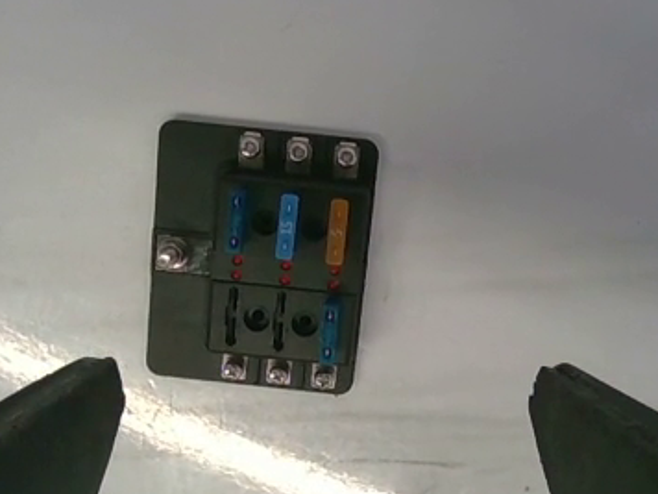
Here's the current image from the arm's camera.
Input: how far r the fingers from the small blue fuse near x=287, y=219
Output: Around 3 inches
